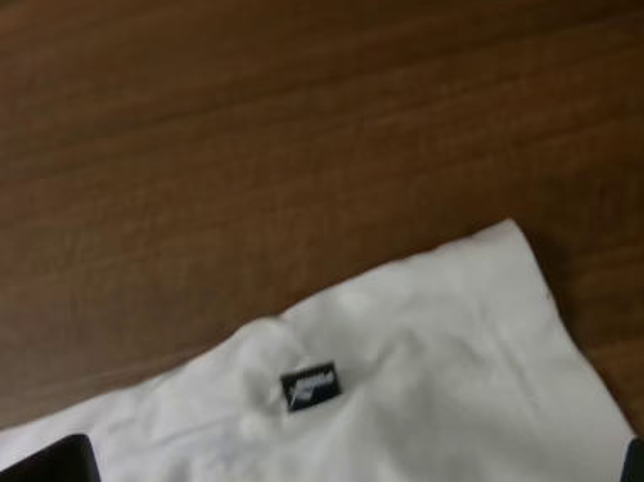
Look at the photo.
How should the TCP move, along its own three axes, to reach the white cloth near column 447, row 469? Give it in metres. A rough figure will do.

0.02 metres right / 0.04 metres down / 0.04 metres forward

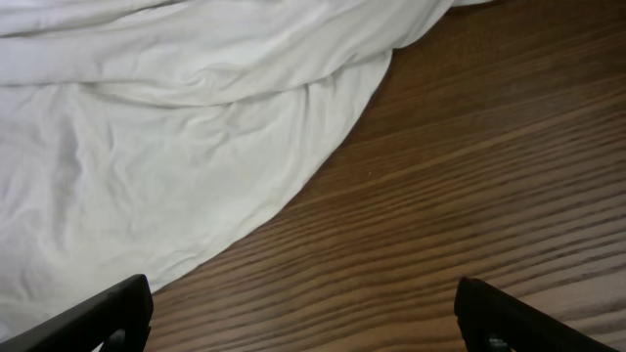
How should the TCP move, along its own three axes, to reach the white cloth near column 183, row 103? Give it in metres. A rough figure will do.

0.10 metres left / 0.02 metres up / 0.18 metres forward

